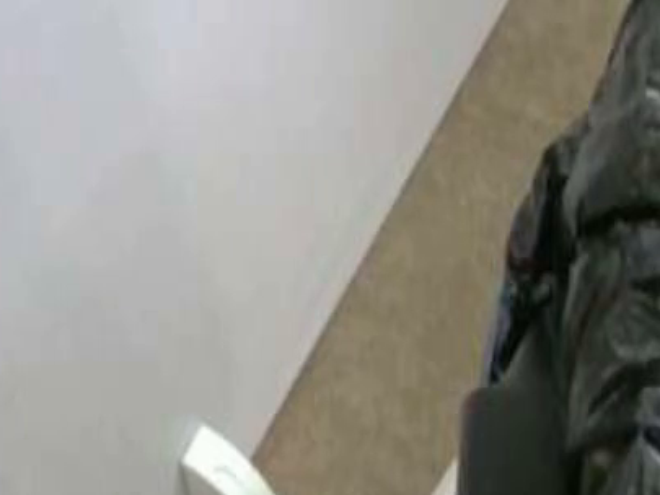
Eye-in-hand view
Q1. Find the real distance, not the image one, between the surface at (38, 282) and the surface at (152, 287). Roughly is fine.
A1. I'd say 8 cm.

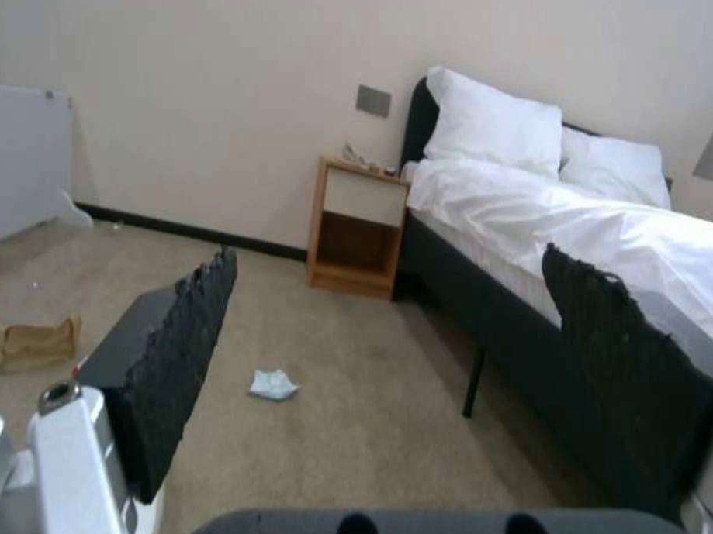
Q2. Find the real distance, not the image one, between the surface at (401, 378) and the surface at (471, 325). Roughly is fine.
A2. I'd say 26 cm.

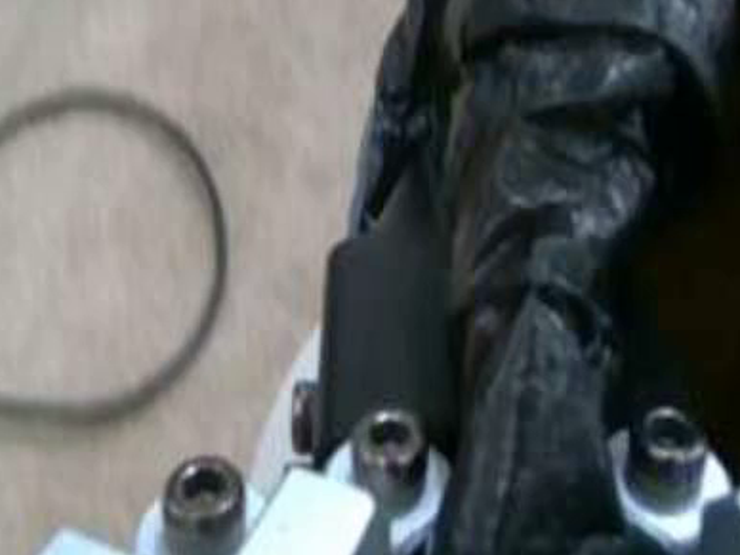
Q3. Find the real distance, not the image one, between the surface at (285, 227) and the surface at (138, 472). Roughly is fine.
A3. I'd say 16 cm.

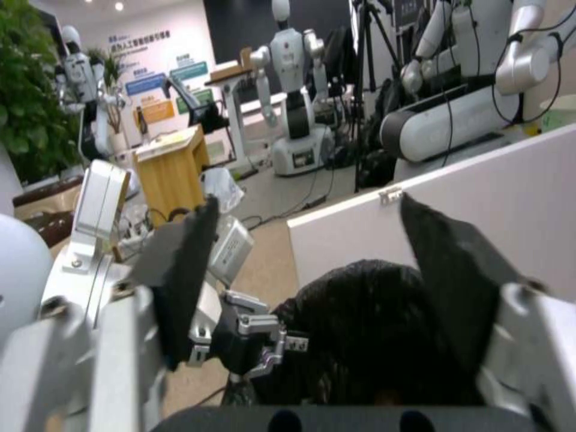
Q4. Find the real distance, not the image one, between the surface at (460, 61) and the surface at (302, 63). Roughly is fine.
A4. I'd say 129 cm.

